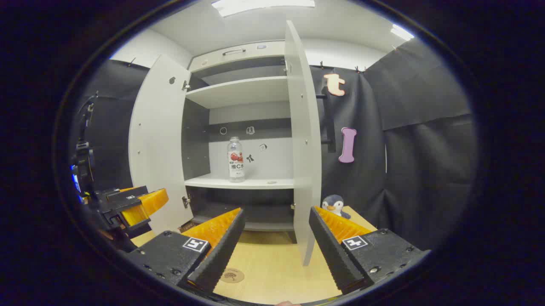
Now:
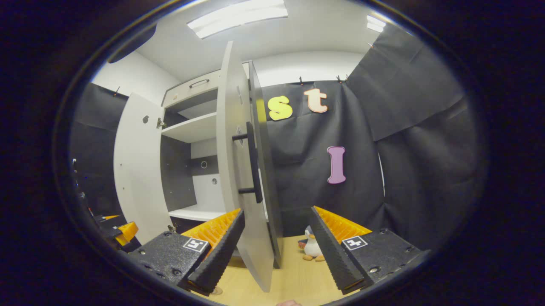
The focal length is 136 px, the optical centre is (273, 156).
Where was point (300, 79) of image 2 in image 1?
[321, 63]
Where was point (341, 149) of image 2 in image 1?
[353, 132]
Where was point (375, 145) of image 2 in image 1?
[383, 134]
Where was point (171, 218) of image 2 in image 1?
[186, 188]
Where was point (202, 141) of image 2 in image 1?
[222, 107]
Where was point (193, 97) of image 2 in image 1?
[226, 63]
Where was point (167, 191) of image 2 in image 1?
[185, 156]
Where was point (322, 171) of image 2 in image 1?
[334, 149]
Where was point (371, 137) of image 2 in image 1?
[381, 126]
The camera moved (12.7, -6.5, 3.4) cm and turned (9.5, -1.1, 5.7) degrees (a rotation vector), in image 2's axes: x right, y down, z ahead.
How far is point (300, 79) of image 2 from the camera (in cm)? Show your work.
In image 1: (321, 63)
Lens distortion: too large to triangulate
Estimated depth ≈ 98.9 cm
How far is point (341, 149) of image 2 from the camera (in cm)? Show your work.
In image 1: (353, 132)
Lens distortion: too large to triangulate
Estimated depth ≈ 84.4 cm
